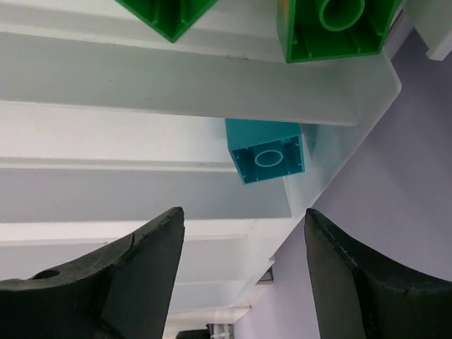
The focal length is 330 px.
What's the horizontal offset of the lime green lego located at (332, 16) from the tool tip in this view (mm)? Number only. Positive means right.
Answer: +29
